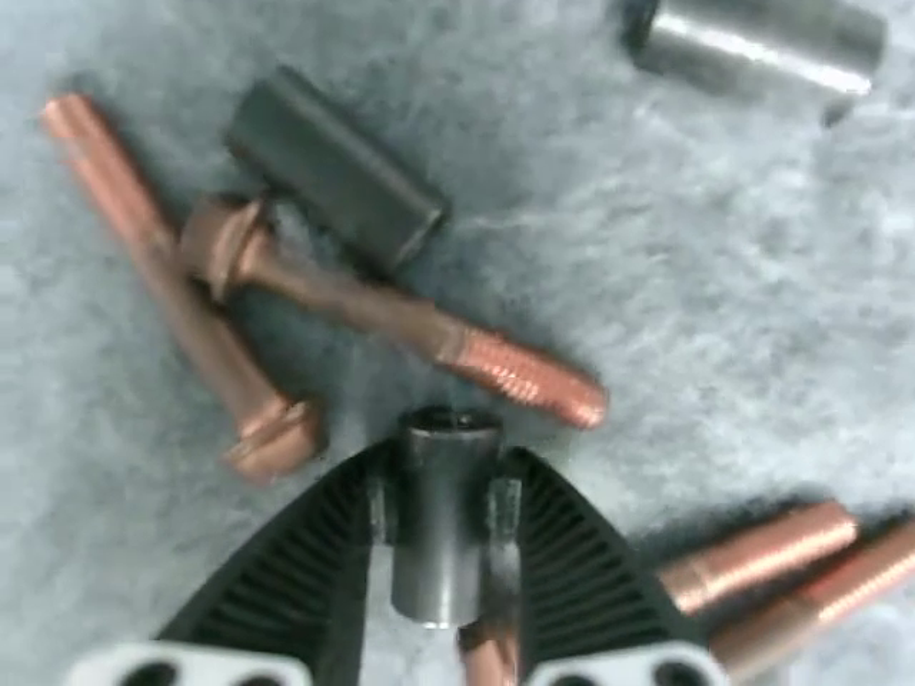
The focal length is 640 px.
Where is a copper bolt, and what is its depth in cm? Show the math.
Pixel: (278, 429)
Endpoints: (43, 121), (296, 466)
Size in pixels = √((296 - 43)² + (466 - 121)²) = 428 px
Physical size ≈ 7.4 cm
Distance = focal length × physical size / size in pixels = 640 × 7.4 / 428 = 11.1 cm
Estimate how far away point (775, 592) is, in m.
0.122
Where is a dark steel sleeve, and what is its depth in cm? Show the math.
Pixel: (300, 142)
Endpoints: (244, 96), (423, 241)
Size in pixels = √((423 - 244)² + (241 - 96)²) = 230 px
Physical size ≈ 3.7 cm
Distance = focal length × physical size / size in pixels = 640 × 3.7 / 230 = 10.3 cm
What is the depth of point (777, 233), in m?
0.111
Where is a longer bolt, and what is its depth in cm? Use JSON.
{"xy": [761, 642], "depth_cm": 11.9}
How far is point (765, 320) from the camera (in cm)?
11.4
